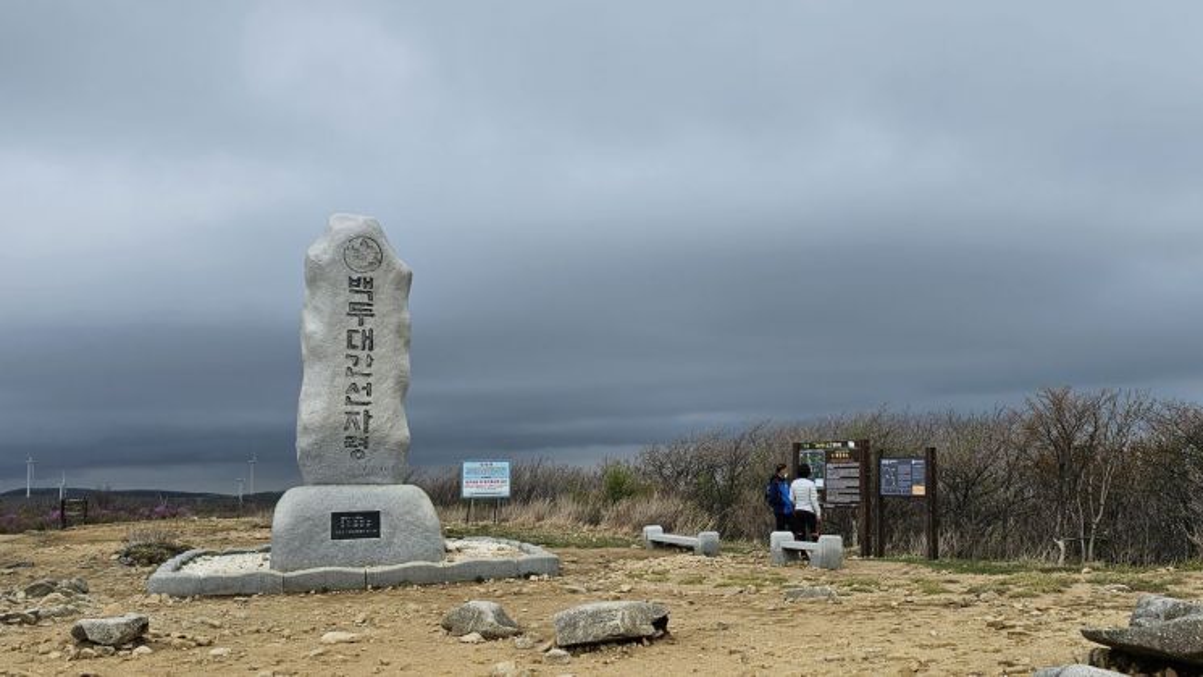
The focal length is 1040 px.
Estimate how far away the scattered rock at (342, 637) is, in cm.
852.7
